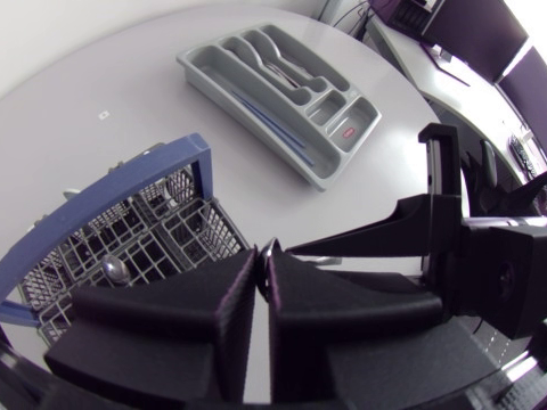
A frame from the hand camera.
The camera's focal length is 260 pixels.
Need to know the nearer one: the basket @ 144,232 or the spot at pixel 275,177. The basket @ 144,232 sits closer.
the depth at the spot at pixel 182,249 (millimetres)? Around 215 mm.
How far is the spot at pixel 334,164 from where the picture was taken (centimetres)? Depth: 43.3 cm.
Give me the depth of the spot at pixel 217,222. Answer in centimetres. About 24.3 cm.
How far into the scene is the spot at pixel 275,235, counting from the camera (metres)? 0.375 m.
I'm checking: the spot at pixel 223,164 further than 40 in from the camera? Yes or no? no
